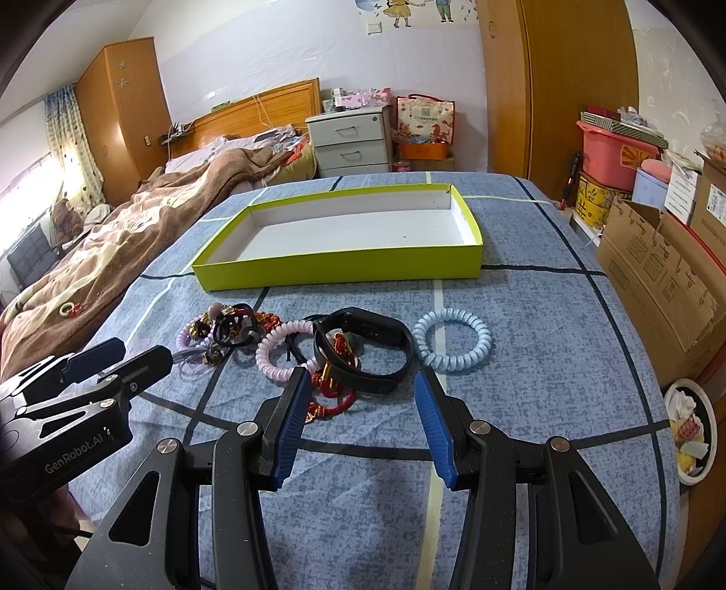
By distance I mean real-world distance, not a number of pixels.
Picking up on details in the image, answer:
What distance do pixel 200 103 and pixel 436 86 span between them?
5.955ft

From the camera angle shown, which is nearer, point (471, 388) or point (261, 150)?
point (471, 388)

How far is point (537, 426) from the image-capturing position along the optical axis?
12.5 cm

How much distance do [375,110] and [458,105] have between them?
2.167ft

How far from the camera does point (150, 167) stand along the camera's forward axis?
62.81 inches

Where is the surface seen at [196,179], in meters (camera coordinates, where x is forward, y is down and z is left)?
(1.185, -0.665, 0.872)

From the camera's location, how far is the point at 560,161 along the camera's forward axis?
30.28 inches

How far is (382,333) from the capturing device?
184 millimetres

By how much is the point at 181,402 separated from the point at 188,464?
0.133 meters

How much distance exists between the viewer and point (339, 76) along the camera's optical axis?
1.348 meters

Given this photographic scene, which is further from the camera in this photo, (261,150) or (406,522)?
(261,150)

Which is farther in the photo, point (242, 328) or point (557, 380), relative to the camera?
point (242, 328)

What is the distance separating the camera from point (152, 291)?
0.286 metres

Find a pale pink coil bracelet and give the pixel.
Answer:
[284,352]

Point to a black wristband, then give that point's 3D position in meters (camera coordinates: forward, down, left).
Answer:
(363, 350), at (0.188, 0.030, -0.002)

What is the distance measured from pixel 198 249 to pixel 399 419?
0.358 m

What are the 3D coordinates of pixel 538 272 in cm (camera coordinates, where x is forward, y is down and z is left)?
(21.6, -2.9, -16.1)

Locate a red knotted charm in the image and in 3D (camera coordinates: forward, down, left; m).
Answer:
(329,395), at (0.161, 0.054, 0.019)

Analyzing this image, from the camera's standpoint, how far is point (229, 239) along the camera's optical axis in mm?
312

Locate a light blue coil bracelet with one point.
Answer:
(452, 341)

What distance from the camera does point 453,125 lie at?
132.3 centimetres
